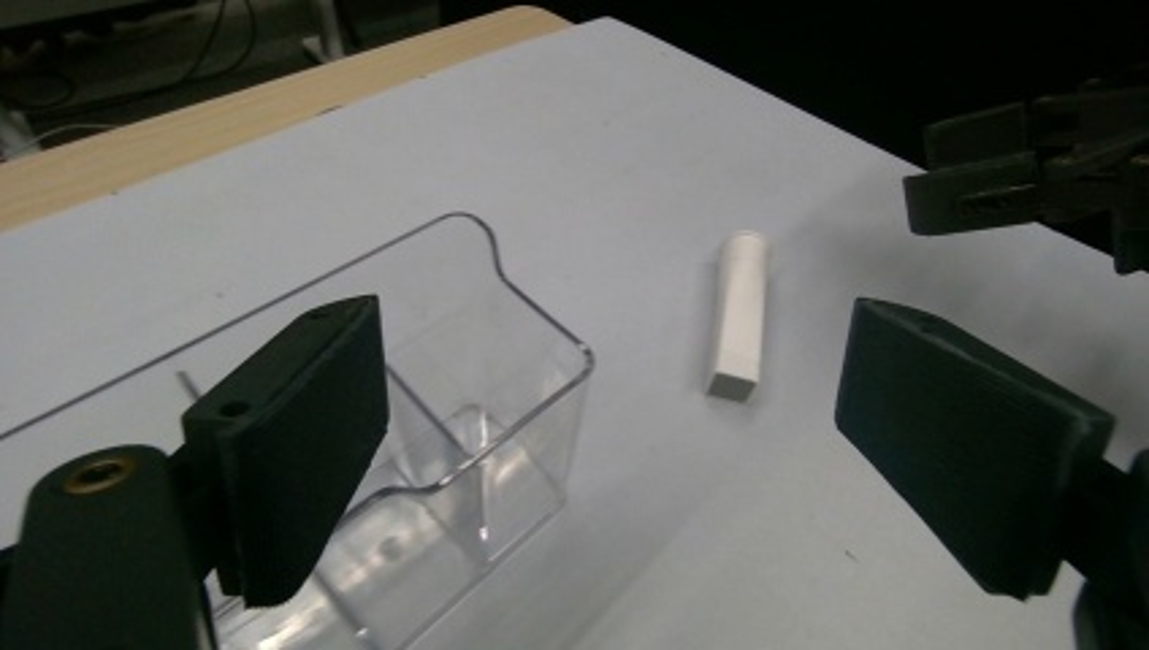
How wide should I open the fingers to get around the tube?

2.1 cm.

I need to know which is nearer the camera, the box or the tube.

The box.

